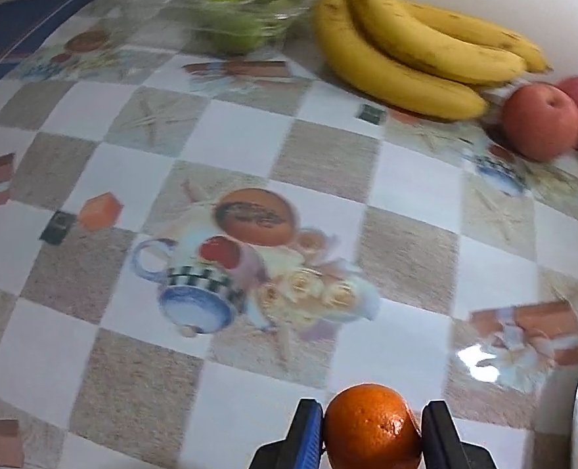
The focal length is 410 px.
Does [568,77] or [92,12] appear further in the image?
[92,12]

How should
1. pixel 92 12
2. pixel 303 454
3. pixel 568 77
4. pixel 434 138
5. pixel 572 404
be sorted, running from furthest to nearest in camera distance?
pixel 92 12 → pixel 568 77 → pixel 434 138 → pixel 572 404 → pixel 303 454

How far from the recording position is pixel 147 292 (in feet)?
0.72

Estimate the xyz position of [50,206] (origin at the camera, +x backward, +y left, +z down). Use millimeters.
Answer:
(-244, 165, -26)

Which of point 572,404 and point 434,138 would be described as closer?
point 572,404

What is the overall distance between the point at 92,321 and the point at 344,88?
0.26 meters

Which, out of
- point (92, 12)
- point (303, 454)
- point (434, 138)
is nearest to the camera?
point (303, 454)

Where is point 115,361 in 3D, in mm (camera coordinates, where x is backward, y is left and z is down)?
(-197, 97, 64)

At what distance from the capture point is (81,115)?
0.28 metres

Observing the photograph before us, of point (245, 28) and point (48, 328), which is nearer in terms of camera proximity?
point (48, 328)

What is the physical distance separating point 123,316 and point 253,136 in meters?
0.15

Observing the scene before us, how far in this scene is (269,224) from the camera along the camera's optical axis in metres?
0.25

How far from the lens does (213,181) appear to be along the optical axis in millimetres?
260

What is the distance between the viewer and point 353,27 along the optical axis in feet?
0.99

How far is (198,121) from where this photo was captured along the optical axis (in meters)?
0.29

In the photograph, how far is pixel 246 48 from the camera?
0.33 meters

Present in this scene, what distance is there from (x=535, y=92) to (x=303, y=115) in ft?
0.63

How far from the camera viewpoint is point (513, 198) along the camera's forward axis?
27.8 centimetres

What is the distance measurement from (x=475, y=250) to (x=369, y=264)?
0.08 m

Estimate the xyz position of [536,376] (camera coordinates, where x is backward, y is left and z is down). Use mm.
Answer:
(-206, -154, 86)

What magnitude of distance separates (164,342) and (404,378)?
13.2cm

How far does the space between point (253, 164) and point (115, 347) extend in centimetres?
14.4

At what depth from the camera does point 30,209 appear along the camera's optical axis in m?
0.24
